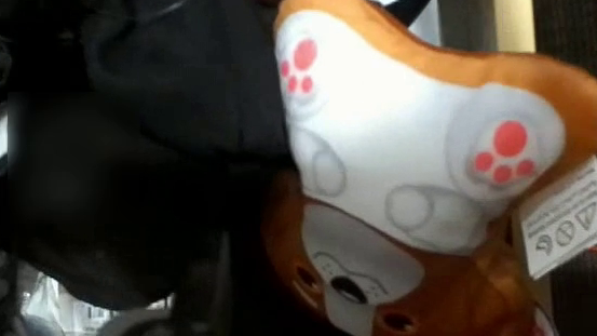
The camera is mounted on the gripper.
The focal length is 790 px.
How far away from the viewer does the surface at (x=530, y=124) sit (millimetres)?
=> 213 millimetres
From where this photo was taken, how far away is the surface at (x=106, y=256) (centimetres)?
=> 27.1 centimetres
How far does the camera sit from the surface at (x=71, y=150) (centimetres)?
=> 24.5 centimetres
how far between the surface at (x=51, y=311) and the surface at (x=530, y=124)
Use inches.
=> 8.3 inches
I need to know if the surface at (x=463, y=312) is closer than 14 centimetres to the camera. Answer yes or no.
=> no
